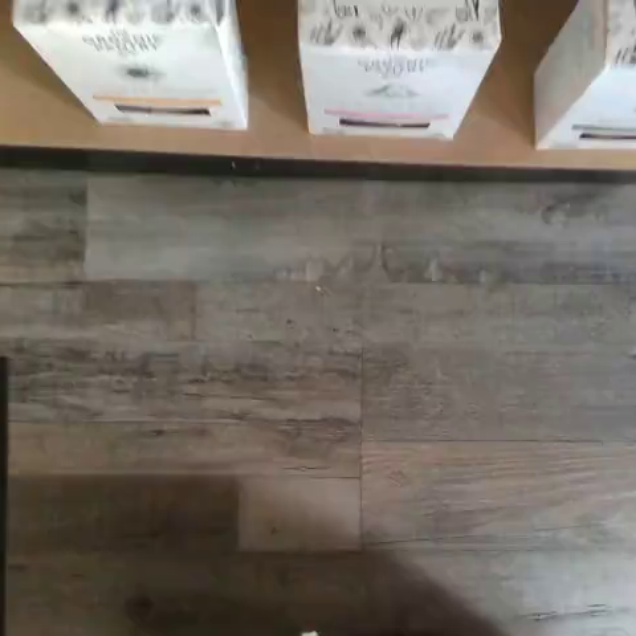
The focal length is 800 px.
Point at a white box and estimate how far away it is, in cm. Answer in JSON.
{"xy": [394, 69], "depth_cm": 50.9}
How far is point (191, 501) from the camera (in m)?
0.699
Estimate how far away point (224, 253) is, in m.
0.719
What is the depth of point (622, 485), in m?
0.718
